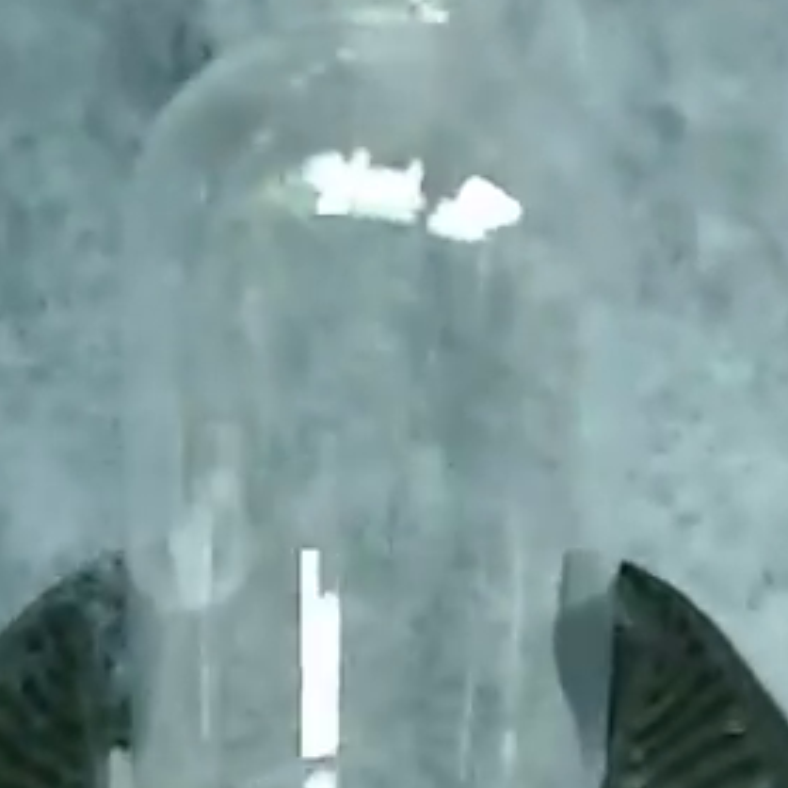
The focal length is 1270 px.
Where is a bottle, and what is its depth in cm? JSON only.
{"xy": [371, 230], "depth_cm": 11.2}
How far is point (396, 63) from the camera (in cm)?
11.0
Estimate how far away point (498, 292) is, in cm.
11.4
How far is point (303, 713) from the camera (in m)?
0.12
